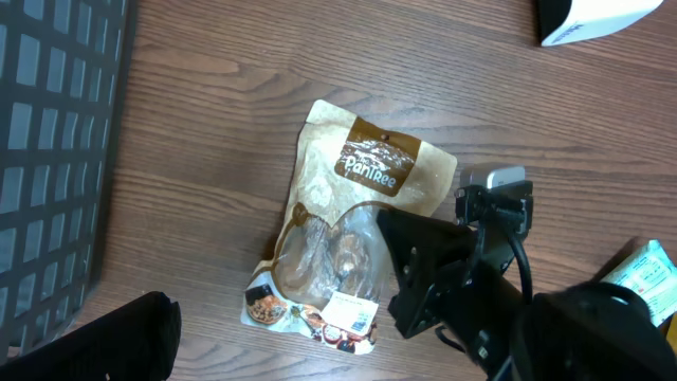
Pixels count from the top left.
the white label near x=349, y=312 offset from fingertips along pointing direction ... 17.4 centimetres
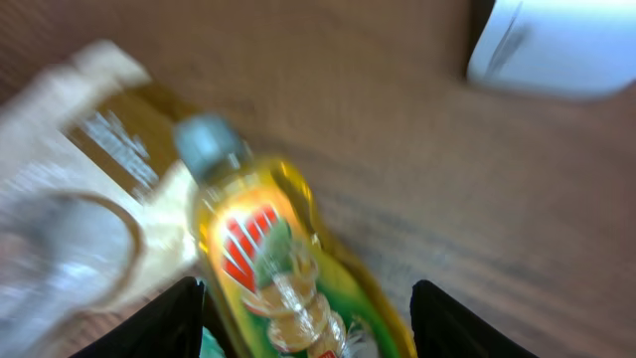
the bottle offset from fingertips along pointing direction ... 1.1 centimetres
